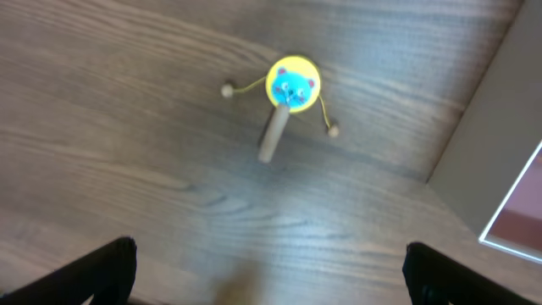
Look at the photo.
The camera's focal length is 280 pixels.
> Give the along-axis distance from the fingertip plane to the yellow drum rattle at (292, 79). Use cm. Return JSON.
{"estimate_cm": 18.3}
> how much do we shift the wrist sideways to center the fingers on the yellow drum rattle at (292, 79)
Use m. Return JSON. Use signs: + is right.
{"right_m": 0.019}
